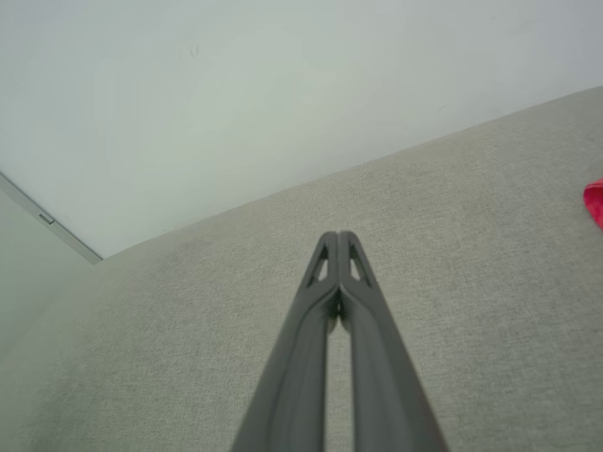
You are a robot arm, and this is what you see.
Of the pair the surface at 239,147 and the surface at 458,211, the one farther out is the surface at 239,147.
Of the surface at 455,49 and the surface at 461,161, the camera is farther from the surface at 455,49.
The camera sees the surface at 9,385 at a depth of 18 inches.
